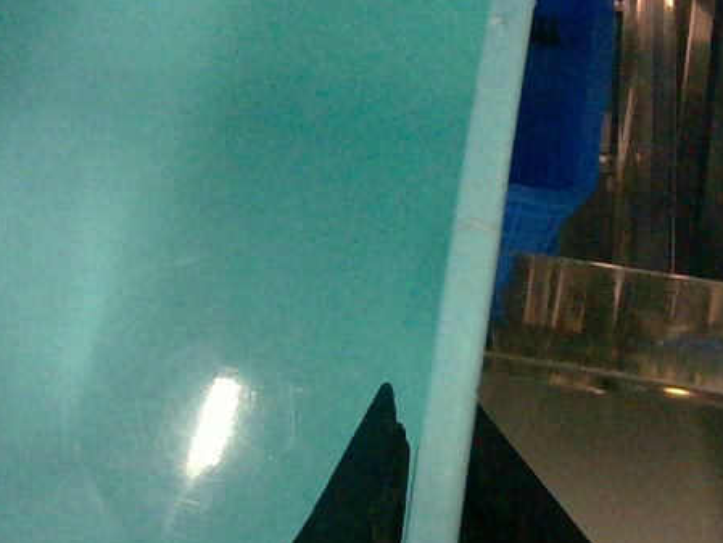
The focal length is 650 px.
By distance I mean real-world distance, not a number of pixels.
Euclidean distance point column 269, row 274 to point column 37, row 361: 6.5 cm.
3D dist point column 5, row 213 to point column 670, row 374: 20.5 cm.
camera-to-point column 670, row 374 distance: 20.6 cm.
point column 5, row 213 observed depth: 17.6 cm.
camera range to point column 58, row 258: 17.1 cm.
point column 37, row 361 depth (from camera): 16.6 cm.
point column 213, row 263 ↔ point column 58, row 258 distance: 4.4 cm.
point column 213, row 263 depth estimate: 16.3 cm.
